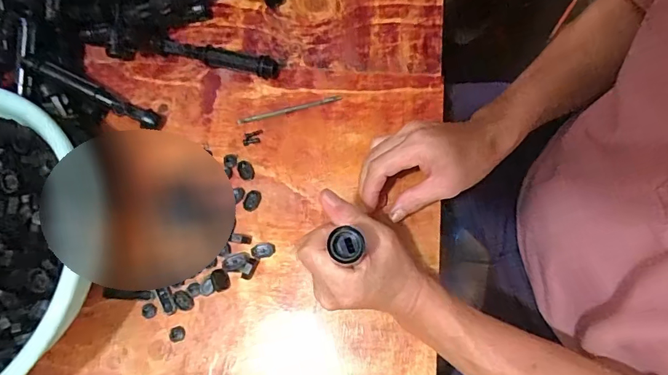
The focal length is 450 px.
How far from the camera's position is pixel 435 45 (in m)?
0.507

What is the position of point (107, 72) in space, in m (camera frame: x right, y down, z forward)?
(-0.261, -0.133, 0.523)

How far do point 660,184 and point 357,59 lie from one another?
0.320 metres

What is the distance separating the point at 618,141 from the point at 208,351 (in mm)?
393

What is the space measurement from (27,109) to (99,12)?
147 mm

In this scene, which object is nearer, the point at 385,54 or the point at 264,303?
the point at 264,303

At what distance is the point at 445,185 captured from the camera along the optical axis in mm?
406

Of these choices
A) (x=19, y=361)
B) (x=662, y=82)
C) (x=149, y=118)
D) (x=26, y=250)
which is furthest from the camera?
(x=149, y=118)

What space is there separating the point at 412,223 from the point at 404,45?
20.1 centimetres

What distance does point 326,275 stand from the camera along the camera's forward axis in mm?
332

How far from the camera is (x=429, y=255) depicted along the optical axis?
44.9 centimetres

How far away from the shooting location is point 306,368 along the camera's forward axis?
43.2cm

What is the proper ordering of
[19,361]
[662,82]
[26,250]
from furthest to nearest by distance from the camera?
[26,250], [19,361], [662,82]

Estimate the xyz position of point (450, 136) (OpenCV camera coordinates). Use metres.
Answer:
(0.103, -0.045, 0.401)

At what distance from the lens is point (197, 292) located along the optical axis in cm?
45.1

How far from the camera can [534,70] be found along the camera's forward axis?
0.442m

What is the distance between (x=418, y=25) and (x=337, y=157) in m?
0.180

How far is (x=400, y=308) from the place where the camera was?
380 mm

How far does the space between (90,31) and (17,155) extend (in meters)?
0.169

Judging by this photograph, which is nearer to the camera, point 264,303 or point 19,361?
point 19,361

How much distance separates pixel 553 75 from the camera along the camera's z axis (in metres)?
0.425

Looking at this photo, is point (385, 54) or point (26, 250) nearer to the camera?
point (26, 250)

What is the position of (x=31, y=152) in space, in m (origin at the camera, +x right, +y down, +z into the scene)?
(-0.282, -0.032, 0.423)
